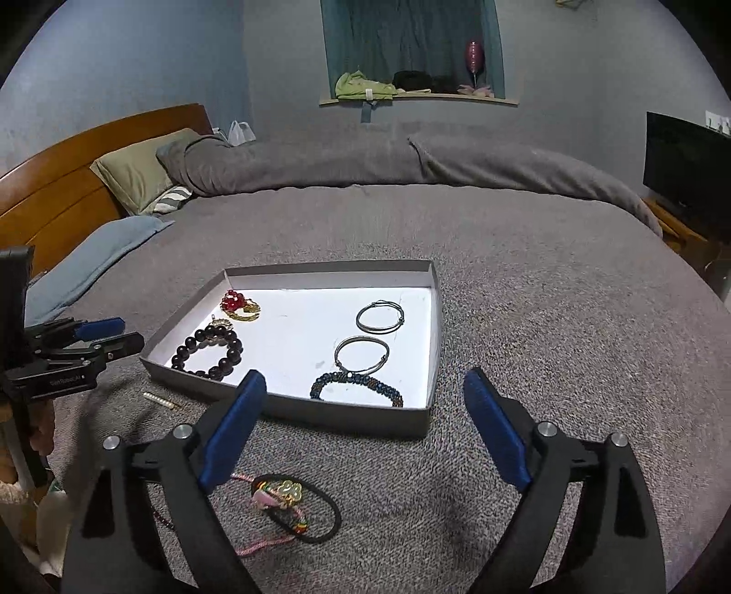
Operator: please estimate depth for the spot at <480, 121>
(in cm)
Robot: 177.6
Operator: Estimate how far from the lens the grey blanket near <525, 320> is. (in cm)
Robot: 25.3
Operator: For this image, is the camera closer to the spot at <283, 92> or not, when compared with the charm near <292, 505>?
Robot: Nope
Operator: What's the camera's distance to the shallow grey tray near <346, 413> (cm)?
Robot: 17.1
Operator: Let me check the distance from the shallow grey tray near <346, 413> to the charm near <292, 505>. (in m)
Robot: 0.074
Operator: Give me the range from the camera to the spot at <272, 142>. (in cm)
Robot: 117.6
